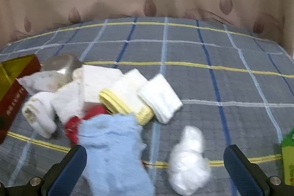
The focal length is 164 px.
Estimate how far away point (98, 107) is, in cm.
21.7
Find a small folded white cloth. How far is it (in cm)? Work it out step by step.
Position in the image: (160, 98)
Edges: (147, 81), (174, 114)
Apparent size = √((174 - 147)² + (114 - 81)²) = 43 px
Physical size ≈ 6.2 cm
Distance = focal length · physical size / apparent size = 164 · 6.2 / 43 = 23.6 cm
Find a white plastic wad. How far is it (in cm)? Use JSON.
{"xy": [189, 169], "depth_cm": 16.0}
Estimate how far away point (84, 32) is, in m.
0.484
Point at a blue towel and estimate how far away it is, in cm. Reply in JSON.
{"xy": [116, 163], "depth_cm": 14.9}
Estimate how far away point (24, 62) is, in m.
0.333
